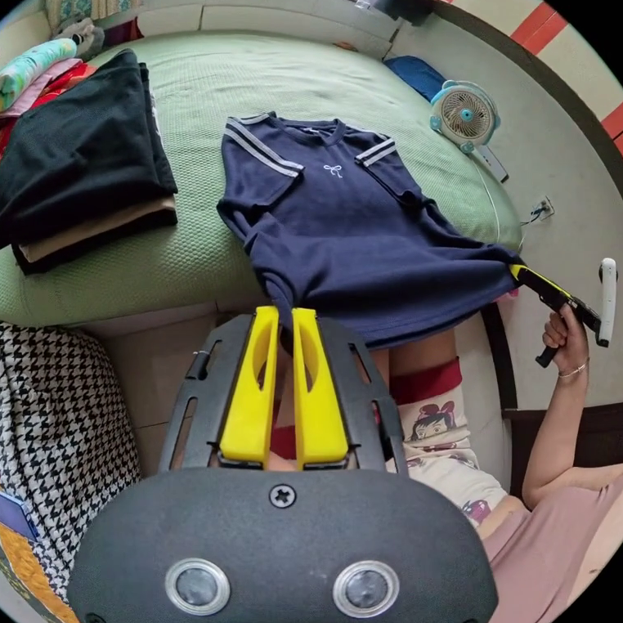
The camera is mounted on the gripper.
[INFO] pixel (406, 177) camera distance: 57 centimetres
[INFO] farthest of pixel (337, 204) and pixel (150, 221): Pixel (337, 204)
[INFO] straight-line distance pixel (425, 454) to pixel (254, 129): 84 centimetres
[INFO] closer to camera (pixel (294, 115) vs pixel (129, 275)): Pixel (129, 275)
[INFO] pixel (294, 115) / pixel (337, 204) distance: 36 centimetres
